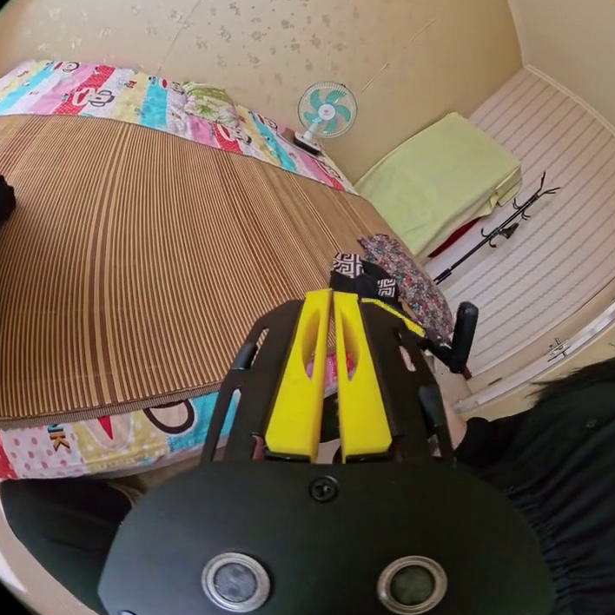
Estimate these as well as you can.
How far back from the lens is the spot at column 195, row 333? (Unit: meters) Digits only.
0.40
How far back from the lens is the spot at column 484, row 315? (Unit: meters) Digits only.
2.13
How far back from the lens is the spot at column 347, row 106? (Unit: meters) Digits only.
1.29
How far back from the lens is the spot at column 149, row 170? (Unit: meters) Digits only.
0.54
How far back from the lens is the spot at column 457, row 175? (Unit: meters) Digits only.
1.79
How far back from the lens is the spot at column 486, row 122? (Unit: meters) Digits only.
1.74
